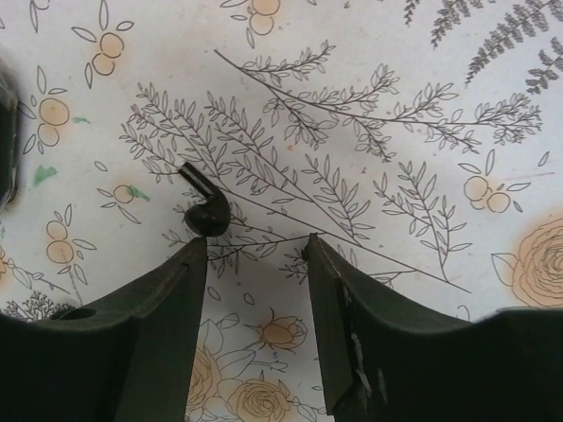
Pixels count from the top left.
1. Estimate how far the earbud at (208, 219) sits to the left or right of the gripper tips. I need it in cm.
The lateral shift required before the jaws line up with the earbud at (208, 219) is 2.0 centimetres to the left.
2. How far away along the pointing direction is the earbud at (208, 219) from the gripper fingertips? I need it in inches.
Along the gripper's pointing direction, the earbud at (208, 219) lies ahead of the fingertips by 0.4 inches.
